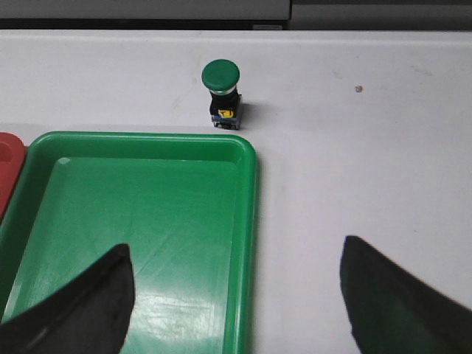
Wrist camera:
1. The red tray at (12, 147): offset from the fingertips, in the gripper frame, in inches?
Left: 10 in, down: 2 in, forward: 11 in.
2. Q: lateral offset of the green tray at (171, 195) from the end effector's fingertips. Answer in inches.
Left: 3 in.
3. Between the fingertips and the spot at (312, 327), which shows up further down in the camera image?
The spot at (312, 327).
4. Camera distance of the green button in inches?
Approx. 14 in.
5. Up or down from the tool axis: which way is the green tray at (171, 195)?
Down.
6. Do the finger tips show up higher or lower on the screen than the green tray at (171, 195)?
Lower.
